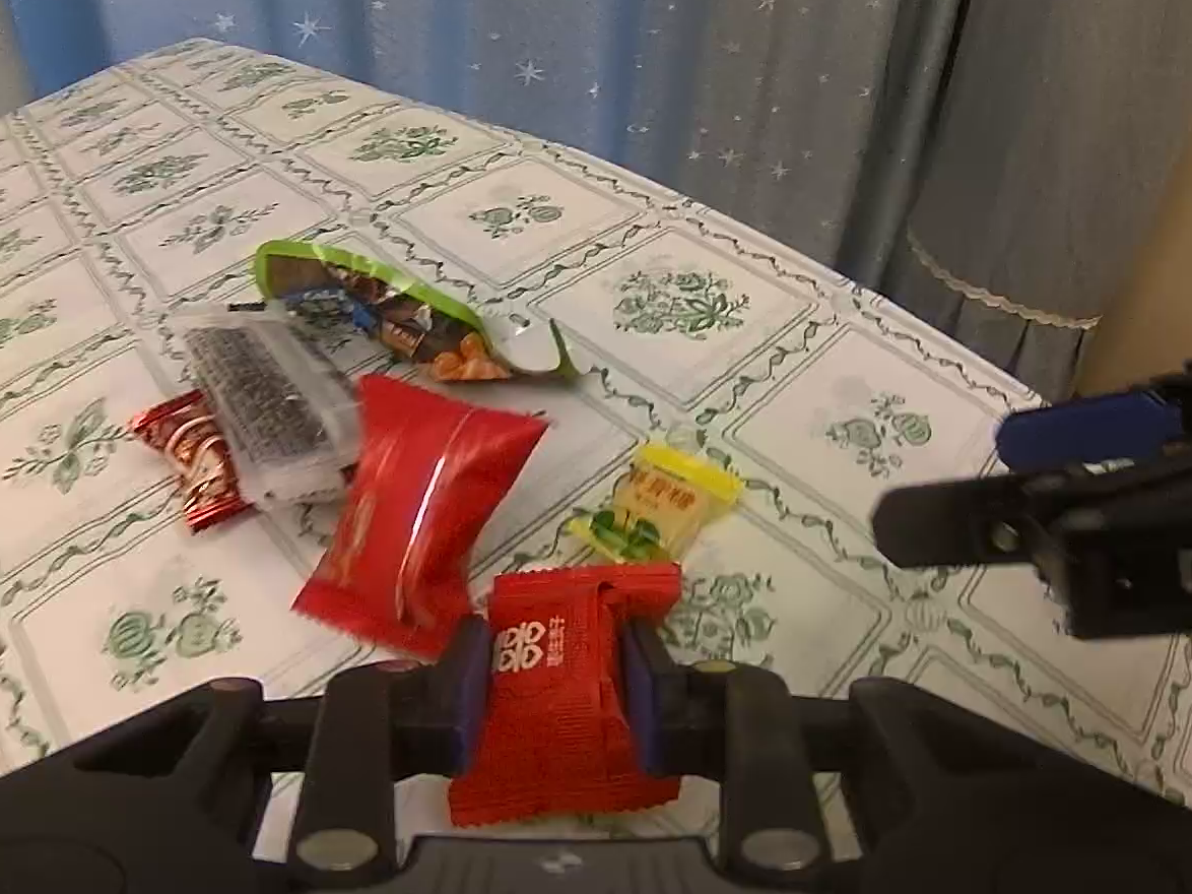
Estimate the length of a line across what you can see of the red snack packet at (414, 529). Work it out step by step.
True size ≈ 5.8 cm
Opposite edges: (382, 642), (453, 399)
Apparent size = sqrt((453 - 382)^2 + (642 - 399)^2) = 253 px
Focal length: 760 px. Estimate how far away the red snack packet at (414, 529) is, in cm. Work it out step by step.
Depth = focal length * true size / apparent size = 760 * 5.8 / 253 = 17.4 cm
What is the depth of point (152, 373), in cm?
24.2
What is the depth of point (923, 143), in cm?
100.4
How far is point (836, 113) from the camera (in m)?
1.003
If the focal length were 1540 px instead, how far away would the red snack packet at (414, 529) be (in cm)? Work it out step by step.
Depth = focal length * true size / apparent size = 1540 * 5.8 / 253 = 35.3 cm
